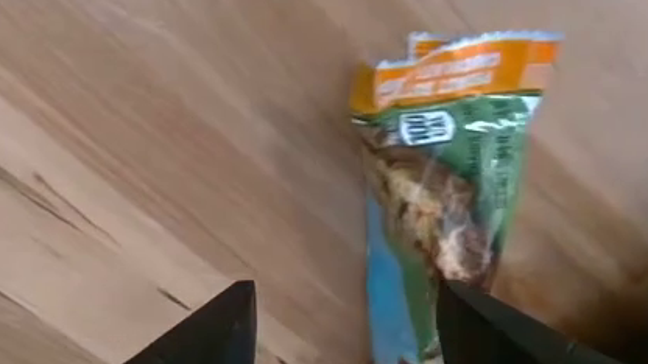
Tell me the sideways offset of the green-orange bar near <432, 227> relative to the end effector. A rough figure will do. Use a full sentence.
The left/right displacement of the green-orange bar near <432, 227> relative to the tool tip is 2 cm to the right.
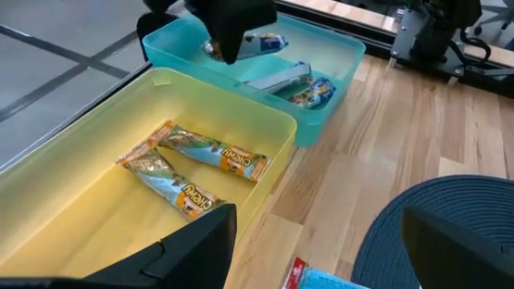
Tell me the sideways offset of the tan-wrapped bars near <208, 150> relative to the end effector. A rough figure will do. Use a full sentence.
The left/right displacement of the tan-wrapped bars near <208, 150> relative to the tool tip is 11 cm to the left.
